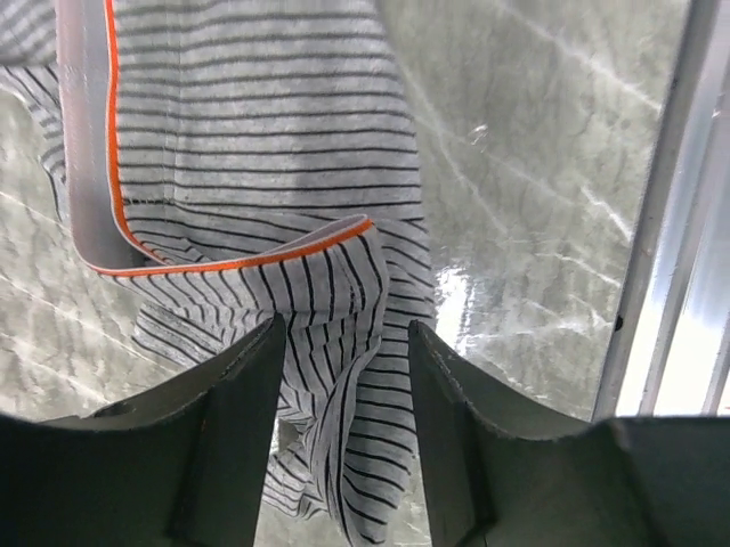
### Please report the distance between the lens and the spot at [438, 382].
It's about 9.2 centimeters away.

### Hey, which is nearer the camera, the spot at [643, 148] or the spot at [513, 411]?
The spot at [513, 411] is nearer the lens.

### Pick the nearer of the spot at [258, 48] and the spot at [696, 199].
I'd say the spot at [258, 48].

### How do the spot at [162, 392] and the spot at [33, 190] compare, which is closer to the camera?
The spot at [162, 392], I think.

